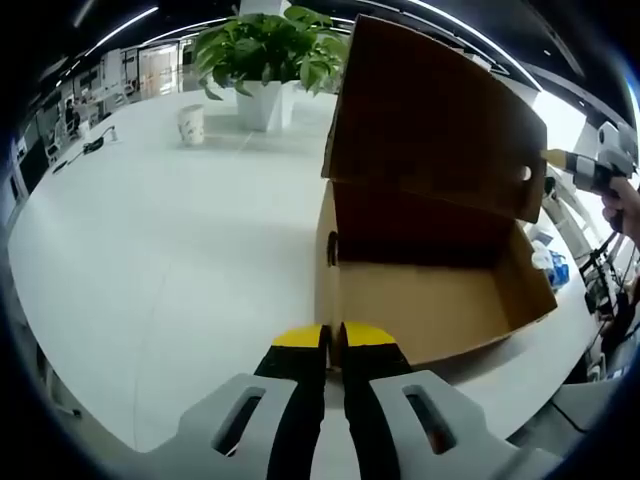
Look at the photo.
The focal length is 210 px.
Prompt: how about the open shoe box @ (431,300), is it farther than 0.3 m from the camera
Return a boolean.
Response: False

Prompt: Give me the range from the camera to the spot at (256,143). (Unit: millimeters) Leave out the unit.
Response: 398

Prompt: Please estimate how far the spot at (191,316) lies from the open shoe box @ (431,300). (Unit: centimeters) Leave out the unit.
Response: 25.7

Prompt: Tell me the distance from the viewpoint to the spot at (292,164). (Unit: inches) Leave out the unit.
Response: 14.2

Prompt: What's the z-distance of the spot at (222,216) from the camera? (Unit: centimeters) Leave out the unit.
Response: 25.5

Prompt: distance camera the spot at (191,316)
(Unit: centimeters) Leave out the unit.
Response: 16.4

